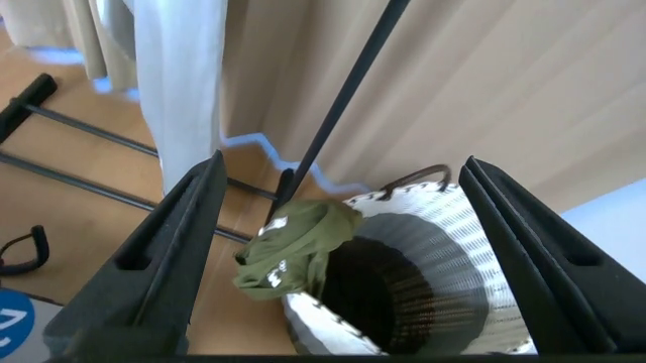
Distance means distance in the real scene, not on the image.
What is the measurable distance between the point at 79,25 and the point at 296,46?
538 millimetres

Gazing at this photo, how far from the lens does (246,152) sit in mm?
1056

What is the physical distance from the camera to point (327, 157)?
42.82 inches

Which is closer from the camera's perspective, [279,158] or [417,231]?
[417,231]

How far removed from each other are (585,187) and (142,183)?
1118 millimetres

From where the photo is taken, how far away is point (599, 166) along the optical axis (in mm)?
768

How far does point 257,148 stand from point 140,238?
100.9 centimetres

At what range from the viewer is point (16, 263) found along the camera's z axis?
27.12 inches

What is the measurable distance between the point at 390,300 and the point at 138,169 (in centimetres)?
77.1

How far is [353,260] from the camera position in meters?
0.92

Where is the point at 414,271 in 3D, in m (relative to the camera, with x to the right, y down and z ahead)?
(0.236, 0.228, 0.857)

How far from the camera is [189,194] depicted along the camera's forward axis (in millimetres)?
105

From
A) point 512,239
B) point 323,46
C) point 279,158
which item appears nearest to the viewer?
point 512,239

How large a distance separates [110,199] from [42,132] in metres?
0.24

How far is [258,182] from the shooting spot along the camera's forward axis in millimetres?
1022

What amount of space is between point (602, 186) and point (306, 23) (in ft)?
2.60

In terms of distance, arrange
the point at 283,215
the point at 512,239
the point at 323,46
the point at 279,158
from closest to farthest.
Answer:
1. the point at 512,239
2. the point at 283,215
3. the point at 323,46
4. the point at 279,158

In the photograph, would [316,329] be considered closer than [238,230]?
Yes

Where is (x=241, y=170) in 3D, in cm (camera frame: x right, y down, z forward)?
(-25.4, -4.1, 102.3)

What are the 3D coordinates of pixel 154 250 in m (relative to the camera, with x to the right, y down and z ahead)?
(-0.044, 0.017, 0.085)

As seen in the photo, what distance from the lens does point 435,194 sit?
2.053 feet

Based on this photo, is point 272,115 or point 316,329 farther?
point 272,115

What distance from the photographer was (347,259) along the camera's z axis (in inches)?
36.15
